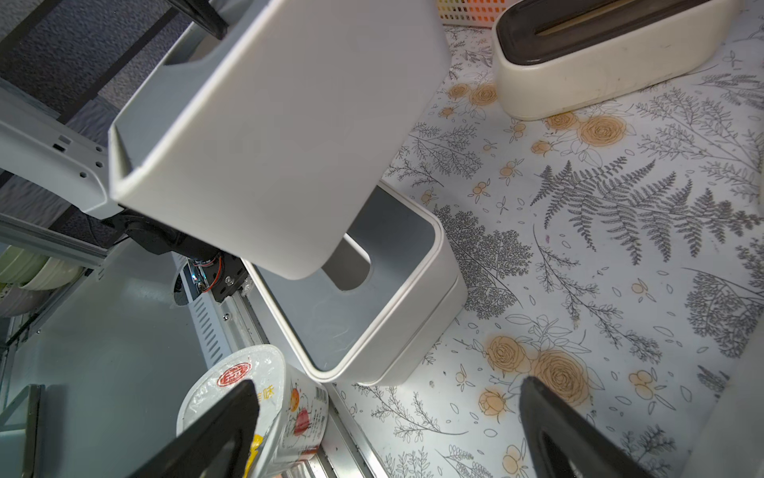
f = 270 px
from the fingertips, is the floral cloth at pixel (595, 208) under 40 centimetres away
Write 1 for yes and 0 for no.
1
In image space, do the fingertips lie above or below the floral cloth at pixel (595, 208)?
below
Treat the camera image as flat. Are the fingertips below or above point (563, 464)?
above
